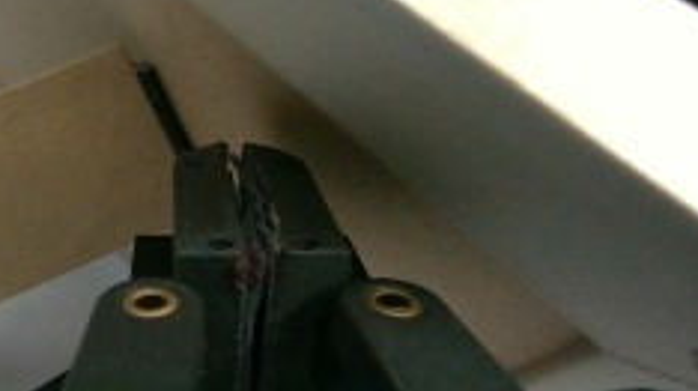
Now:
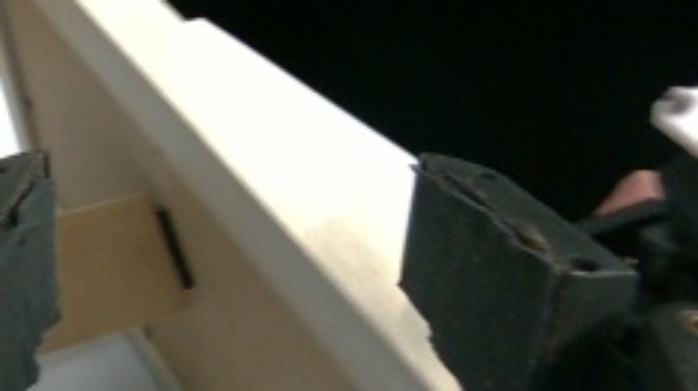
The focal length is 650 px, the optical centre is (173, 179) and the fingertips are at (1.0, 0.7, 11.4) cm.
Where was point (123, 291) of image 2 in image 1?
[107, 200]
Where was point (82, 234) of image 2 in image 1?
[28, 122]
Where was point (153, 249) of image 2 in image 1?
[141, 130]
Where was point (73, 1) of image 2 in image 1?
out of view
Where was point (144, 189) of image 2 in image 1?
[117, 39]
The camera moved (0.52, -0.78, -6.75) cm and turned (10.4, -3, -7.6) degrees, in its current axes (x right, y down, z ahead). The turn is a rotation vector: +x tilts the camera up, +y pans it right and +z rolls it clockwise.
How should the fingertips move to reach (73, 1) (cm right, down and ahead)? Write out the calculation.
Match in image 1: out of view, so can't triangulate
Depth by eye ≈ 17.1 cm
Right of the camera = (x − centre x) × depth / focal length = (73 − 173) × 17.1 / 650 = -2.6 cm
Down from the camera = (y − centre y) × depth / focal length = (1 − 179) × 17.1 / 650 = -4.7 cm
From the fingertips = (right, down, depth) − fingertips = (-2.6, -4.7, 17.1) − (1.0, 0.7, 11.4) = (-3.6, -5.4, 5.7) cm
Between the fingers? no
